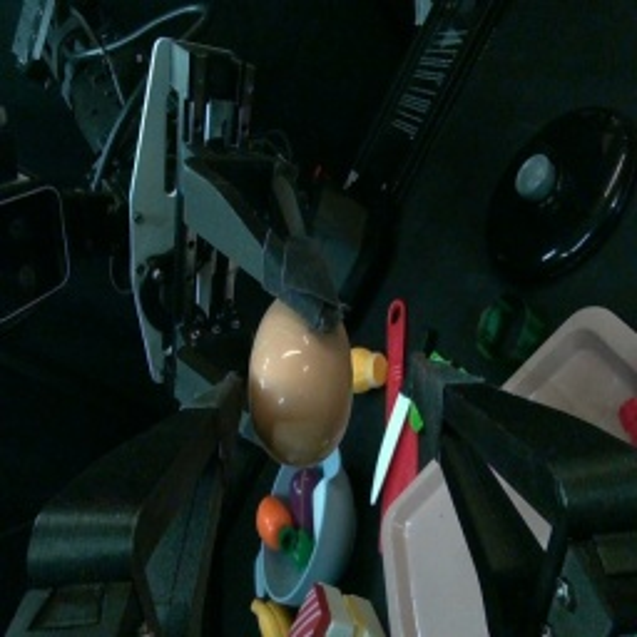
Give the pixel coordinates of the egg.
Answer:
(302, 374)

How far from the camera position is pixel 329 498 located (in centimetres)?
36.0

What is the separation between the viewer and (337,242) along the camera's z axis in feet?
1.634

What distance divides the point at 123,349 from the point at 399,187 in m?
0.562

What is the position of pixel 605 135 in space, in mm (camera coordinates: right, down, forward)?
(202, -99, 273)

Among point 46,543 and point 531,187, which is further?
point 531,187

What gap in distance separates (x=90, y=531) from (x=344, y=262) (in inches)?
17.64

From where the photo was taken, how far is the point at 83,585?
2.72 inches

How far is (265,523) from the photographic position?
1.361ft

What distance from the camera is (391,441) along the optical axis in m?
0.366

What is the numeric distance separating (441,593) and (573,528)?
247 millimetres

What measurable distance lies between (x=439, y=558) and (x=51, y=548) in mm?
284

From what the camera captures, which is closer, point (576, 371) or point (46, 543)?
point (46, 543)

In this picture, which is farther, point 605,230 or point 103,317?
point 103,317

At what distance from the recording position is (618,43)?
0.307 m

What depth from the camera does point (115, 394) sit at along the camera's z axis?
76.4cm

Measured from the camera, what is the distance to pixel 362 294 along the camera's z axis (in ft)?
1.643

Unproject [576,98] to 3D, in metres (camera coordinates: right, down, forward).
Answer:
(0.216, -0.141, 0.324)
